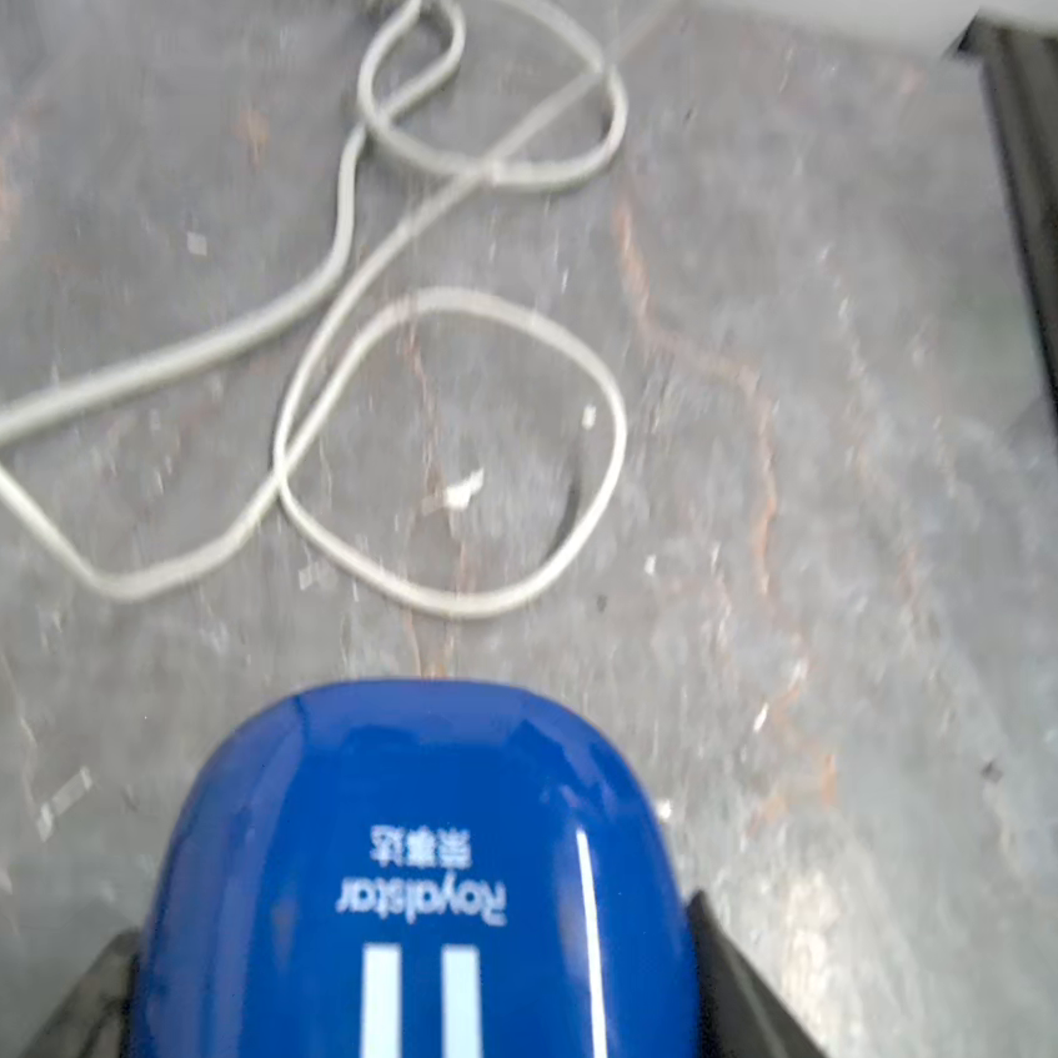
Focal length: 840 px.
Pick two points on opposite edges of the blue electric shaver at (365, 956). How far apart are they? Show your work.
Actual size ≈ 5.3 cm
Edge pixels: (140, 956), (693, 956)
Size in the image = 693 - 140 = 553 px
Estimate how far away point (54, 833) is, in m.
0.189
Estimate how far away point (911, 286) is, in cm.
34.1
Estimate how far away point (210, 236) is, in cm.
32.9
